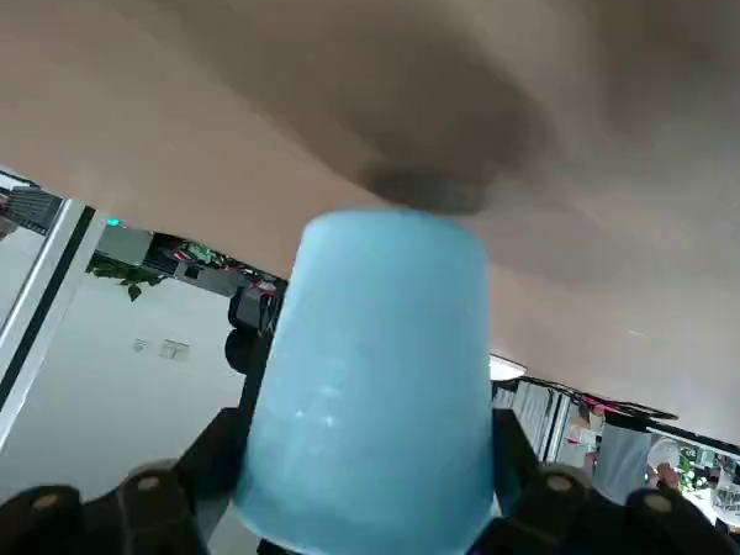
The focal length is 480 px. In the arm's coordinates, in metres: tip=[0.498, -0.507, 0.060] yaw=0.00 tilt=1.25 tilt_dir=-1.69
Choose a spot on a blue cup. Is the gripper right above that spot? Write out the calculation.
Blue cup: pixel (368, 461)
Where the gripper would land: (440, 214)
Error right in the picture ≈ 0.004 m
Error up in the picture ≈ 0.050 m, ignoring height (the point only appears below the landing spot because of the viewpoint)
Picture right, in the arm's axes = (cos(yaw), sin(yaw)) = (cos(0.00), sin(0.00)) = (1.000, 0.000)
Picture up, in the arm's axes = (-sin(yaw), cos(yaw)) = (0.000, 1.000)
Move = error right * picture right + error up * picture up = 0.004 * (1.000, 0.000) + 0.050 * (0.000, 1.000) = (0.004, 0.050) m
New position = tip + move = (0.498, -0.507) + (0.004, 0.050) = (0.502, -0.457) m
Length of the move = sqrt(0.004^2 + 0.050^2) = 0.050 m
Lined up (within 0.02 m)? 0.050 >= 0.02, so no
